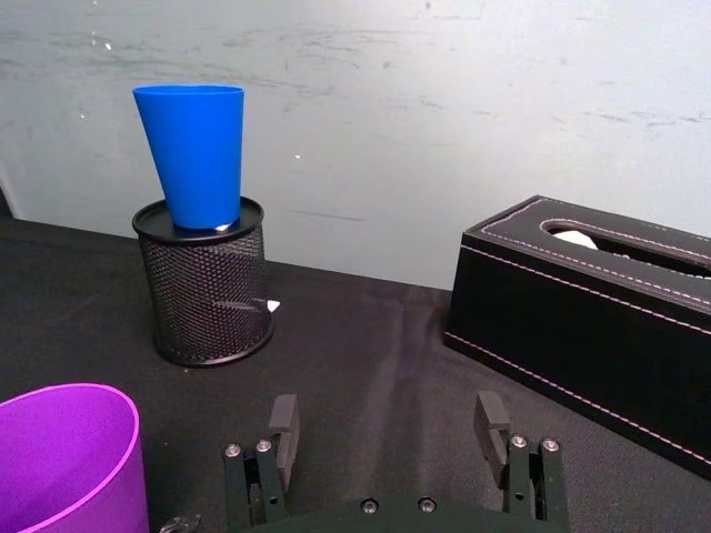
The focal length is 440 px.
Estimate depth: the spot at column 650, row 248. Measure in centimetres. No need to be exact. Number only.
30

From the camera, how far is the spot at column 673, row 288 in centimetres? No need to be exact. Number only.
24

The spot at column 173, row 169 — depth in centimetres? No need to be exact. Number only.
26

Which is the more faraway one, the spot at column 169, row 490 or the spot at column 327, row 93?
spot at column 327, row 93

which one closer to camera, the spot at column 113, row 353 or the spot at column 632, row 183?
spot at column 113, row 353

